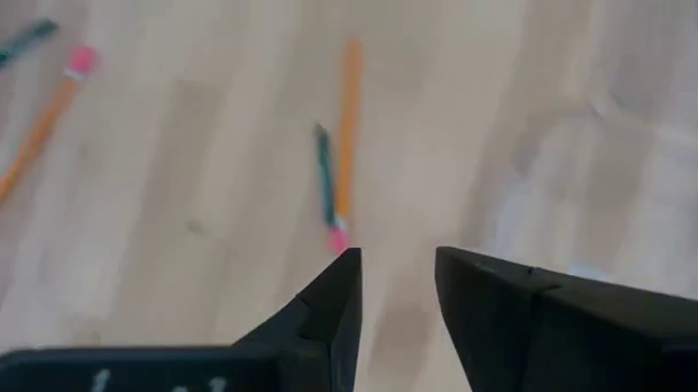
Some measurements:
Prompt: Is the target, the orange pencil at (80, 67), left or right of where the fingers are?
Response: left

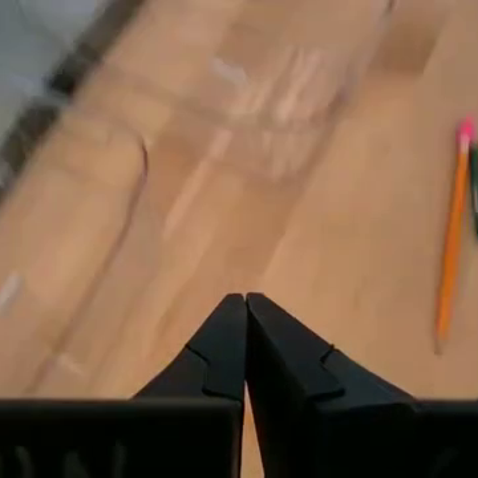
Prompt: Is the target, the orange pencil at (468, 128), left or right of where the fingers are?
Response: right

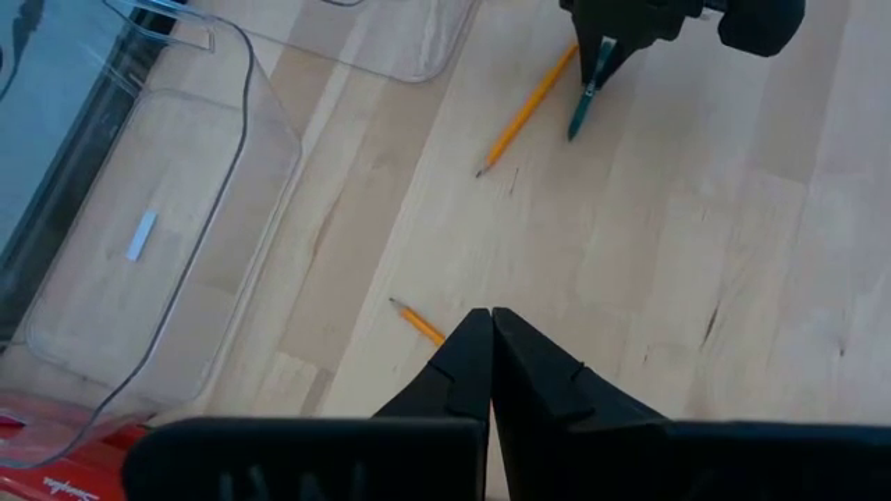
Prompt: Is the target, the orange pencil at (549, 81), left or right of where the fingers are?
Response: right

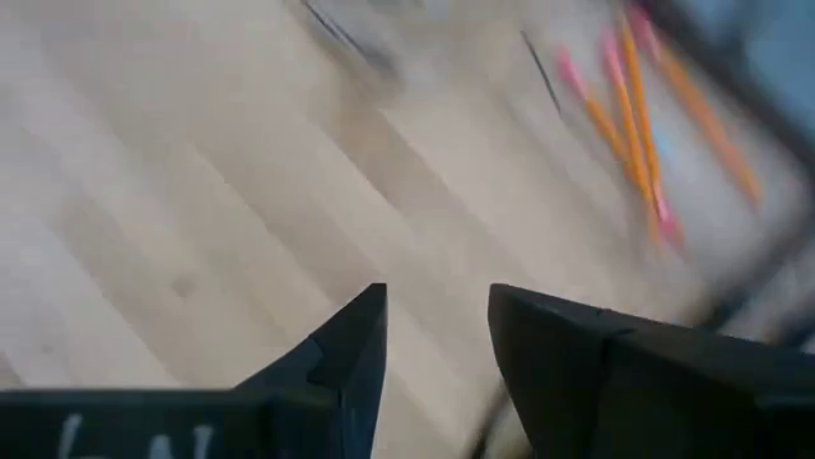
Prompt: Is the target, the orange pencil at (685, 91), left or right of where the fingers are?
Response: right

